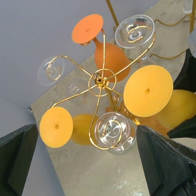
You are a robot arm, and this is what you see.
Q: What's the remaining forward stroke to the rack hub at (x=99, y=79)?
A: About 16.9 cm.
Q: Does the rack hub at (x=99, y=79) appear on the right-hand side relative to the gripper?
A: Yes.
